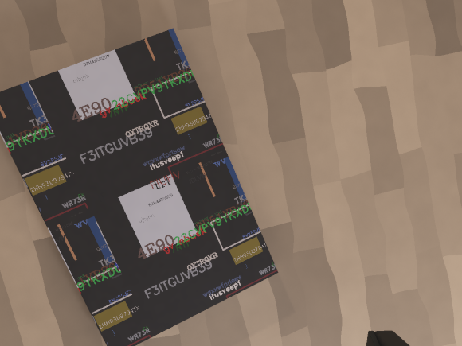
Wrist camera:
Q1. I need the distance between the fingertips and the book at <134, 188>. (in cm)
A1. 25.1

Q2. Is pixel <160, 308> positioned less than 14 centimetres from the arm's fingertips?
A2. no

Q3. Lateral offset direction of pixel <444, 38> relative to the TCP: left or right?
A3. right

